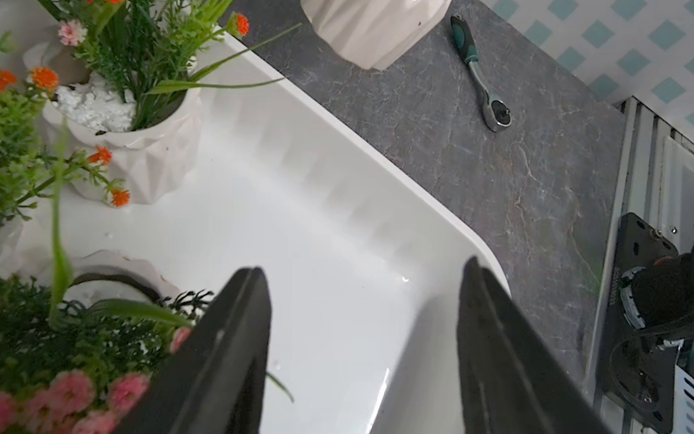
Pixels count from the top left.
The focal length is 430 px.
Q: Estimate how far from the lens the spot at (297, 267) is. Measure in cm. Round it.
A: 32 cm
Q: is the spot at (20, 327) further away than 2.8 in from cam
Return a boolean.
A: True
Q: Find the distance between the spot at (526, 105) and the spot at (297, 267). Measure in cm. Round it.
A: 35 cm
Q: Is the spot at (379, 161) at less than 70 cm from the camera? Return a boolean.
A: True
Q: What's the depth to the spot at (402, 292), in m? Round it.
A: 0.34 m
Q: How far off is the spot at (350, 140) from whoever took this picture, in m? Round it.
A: 0.28 m
